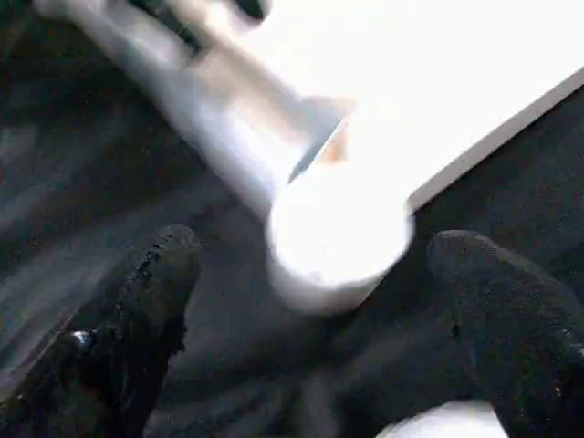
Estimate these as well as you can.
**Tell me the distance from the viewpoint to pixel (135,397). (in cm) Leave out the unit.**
6.7

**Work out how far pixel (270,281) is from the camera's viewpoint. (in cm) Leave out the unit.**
17.3

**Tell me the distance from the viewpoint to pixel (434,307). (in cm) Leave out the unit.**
17.4

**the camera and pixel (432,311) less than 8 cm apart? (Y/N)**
N

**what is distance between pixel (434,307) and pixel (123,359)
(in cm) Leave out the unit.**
14.9

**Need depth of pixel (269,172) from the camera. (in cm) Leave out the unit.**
21.3

